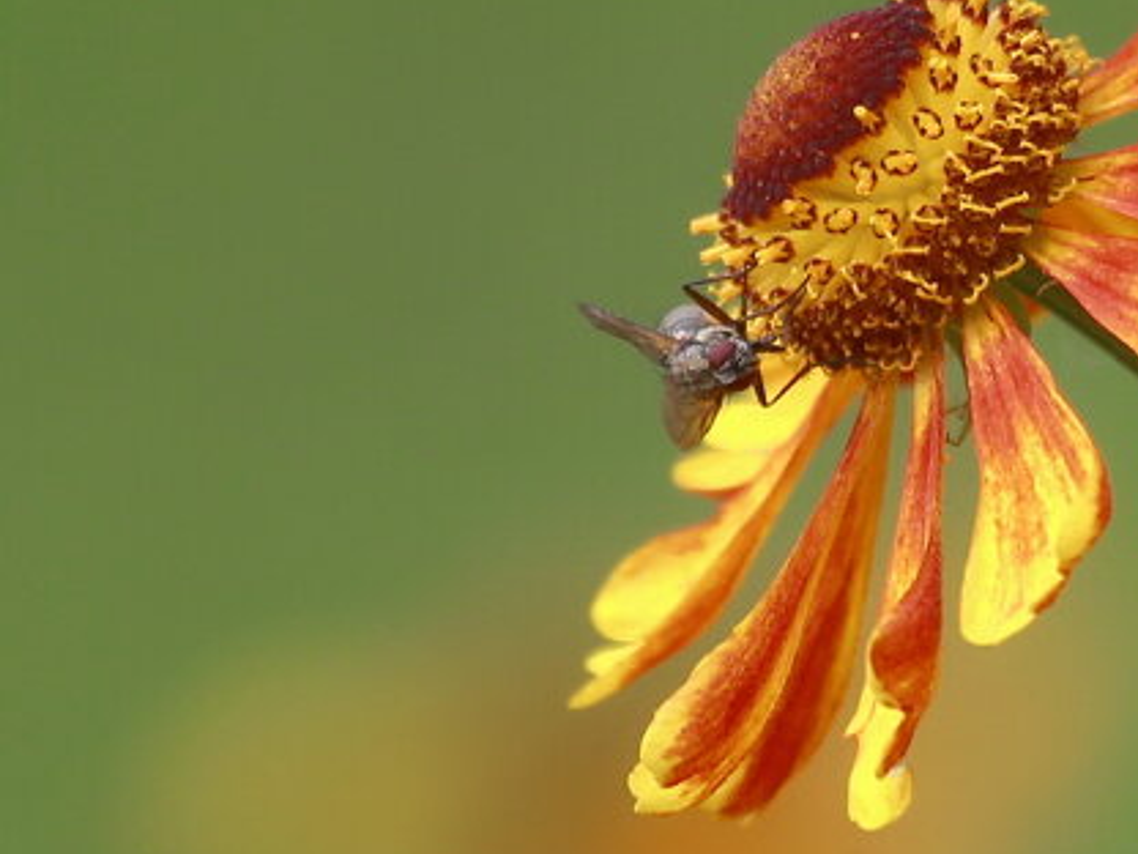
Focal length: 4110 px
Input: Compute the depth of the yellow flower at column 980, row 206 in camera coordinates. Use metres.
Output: 0.152
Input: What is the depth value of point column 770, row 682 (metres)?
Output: 0.149
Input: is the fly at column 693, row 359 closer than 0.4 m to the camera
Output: Yes
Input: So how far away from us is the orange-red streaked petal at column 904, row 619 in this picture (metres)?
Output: 0.139
